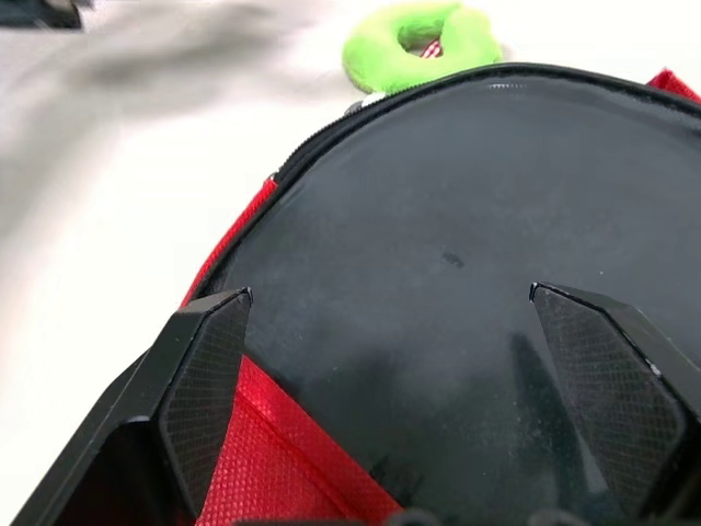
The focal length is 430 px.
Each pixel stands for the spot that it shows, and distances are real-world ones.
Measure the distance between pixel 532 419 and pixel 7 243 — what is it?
235 mm

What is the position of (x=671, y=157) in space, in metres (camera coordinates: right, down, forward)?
(0.117, -0.039, 0.155)

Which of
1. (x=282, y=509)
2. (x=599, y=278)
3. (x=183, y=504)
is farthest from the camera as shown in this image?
(x=599, y=278)

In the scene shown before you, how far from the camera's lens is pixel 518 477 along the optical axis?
10.5 centimetres

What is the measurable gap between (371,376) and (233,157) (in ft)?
0.44

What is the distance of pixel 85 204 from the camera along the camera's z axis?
0.20 metres

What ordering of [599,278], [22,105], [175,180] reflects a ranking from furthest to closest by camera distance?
[22,105] > [175,180] > [599,278]

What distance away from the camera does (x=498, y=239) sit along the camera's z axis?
147 millimetres

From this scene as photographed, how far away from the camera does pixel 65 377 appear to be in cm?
15.8

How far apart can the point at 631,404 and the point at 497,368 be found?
5.7 cm

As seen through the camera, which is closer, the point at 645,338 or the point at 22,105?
the point at 645,338

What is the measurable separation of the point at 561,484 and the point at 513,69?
15.8cm

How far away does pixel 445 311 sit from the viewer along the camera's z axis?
136mm

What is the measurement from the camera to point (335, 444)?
0.11m

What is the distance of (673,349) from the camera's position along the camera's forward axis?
2.70 inches

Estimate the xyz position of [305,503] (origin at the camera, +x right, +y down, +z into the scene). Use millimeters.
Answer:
(-11, 55, 98)

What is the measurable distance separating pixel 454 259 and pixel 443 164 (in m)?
0.04

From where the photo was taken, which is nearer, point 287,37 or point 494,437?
point 494,437

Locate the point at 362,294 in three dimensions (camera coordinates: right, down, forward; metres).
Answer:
(0.004, 0.010, 0.140)

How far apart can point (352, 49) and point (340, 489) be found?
0.622ft

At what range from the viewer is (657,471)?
63 millimetres

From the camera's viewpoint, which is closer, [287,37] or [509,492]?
[509,492]

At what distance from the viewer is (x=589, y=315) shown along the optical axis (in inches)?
3.22
